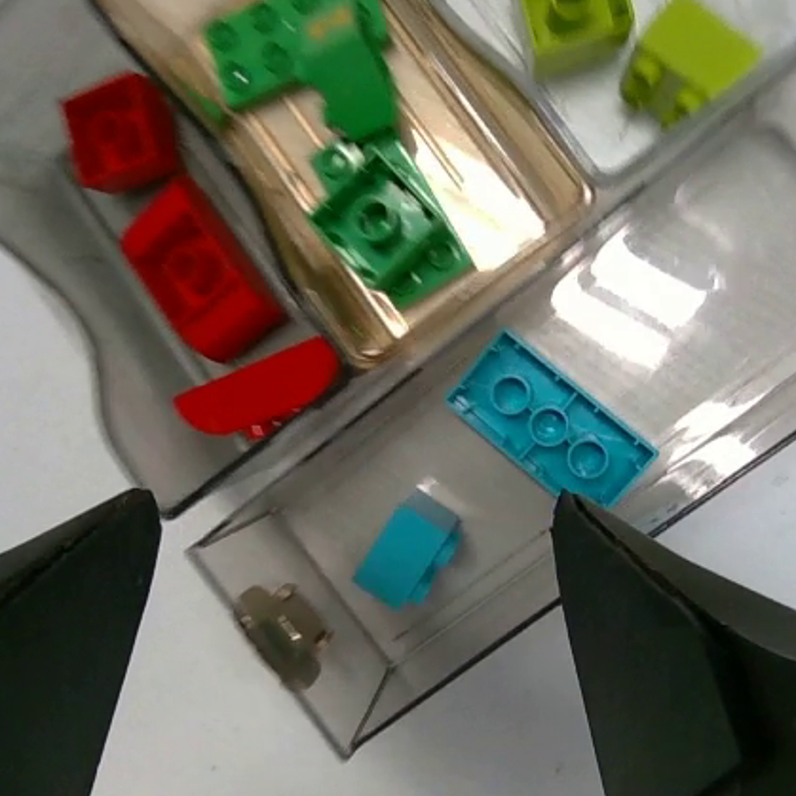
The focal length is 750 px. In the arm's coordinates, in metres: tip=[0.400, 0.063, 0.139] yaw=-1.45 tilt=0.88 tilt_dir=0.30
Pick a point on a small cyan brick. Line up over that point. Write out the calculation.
Small cyan brick: pixel (407, 546)
Spot straight below the gripper: (438, 463)
Error right in the image ≈ -0.005 m
Error up in the image ≈ -0.025 m
Image right, in the arm's axes = (cos(yaw), sin(yaw)) = (cos(-1.45), sin(-1.45)) = (0.121, -0.993)
Image up, in the arm's axes = (-sin(yaw), cos(yaw)) = (0.993, 0.121)
Move = error right × image right + error up × image up = -0.005 × (0.121, -0.993) + (-0.025) × (0.993, 0.121) = (-0.025, 0.002) m
Goal = tip + move = (0.400, 0.063) + (-0.025, 0.002) = (0.375, 0.065) m
Length of the move = √((-0.025)² + 0.002²) = 0.025 m
Lined up before the move (within 0.02 m)? 0.025 ≥ 0.02, so no
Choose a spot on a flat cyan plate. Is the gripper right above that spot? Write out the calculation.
Flat cyan plate: pixel (549, 418)
Spot straight below the gripper: (438, 463)
Error right in the image ≈ 0.039 m
Error up in the image ≈ 0.017 m
Image right, in the arm's axes = (cos(yaw), sin(yaw)) = (cos(-1.45), sin(-1.45)) = (0.121, -0.993)
Image up, in the arm's axes = (-sin(yaw), cos(yaw)) = (0.993, 0.121)
Move = error right × image right + error up × image up = 0.039 × (0.121, -0.993) + 0.017 × (0.993, 0.121) = (0.022, -0.037) m
Goal = tip + move = (0.400, 0.063) + (0.022, -0.037) = (0.422, 0.026) m
Length of the move = √(0.022² + (-0.037)²) = 0.043 m
Lined up (within 0.02 m)? 0.043 ≥ 0.02, so no
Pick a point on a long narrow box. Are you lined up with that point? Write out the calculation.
Long narrow box: pixel (728, 263)
Spot straight below the gripper: (438, 463)
Error right in the image ≈ 0.098 m
Error up in the image ≈ 0.070 m
Image right, in the arm's axes = (cos(yaw), sin(yaw)) = (cos(-1.45), sin(-1.45)) = (0.121, -0.993)
Image up, in the arm's axes = (-sin(yaw), cos(yaw)) = (0.993, 0.121)
Move = error right × image right + error up × image up = 0.098 × (0.121, -0.993) + 0.070 × (0.993, 0.121) = (0.081, -0.089) m
Goal = tip + move = (0.400, 0.063) + (0.081, -0.089) = (0.481, -0.026) m
Length of the move = √(0.081² + (-0.089)²) = 0.120 m
Lined up (within 0.02 m)? 0.120 ≥ 0.02, so no
